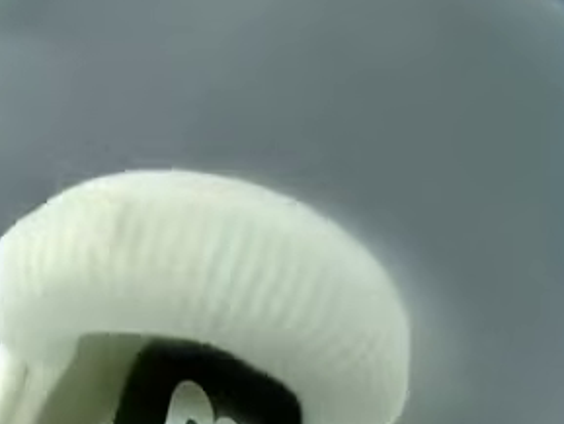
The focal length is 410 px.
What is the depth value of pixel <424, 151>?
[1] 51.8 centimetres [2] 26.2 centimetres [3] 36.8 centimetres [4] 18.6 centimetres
[4] 18.6 centimetres
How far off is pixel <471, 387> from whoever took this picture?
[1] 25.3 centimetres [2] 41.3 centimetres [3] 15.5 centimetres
[3] 15.5 centimetres
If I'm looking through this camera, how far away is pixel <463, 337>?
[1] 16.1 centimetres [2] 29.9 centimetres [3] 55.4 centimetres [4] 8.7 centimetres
[1] 16.1 centimetres
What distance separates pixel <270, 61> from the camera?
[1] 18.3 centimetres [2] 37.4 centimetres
[1] 18.3 centimetres
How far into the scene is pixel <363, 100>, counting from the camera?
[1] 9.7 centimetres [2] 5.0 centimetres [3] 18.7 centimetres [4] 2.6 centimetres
[3] 18.7 centimetres
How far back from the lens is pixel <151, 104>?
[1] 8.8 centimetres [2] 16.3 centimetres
[2] 16.3 centimetres
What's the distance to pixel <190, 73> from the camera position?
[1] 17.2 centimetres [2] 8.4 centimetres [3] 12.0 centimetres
[1] 17.2 centimetres
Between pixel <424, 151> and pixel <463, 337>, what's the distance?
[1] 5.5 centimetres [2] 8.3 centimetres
[2] 8.3 centimetres
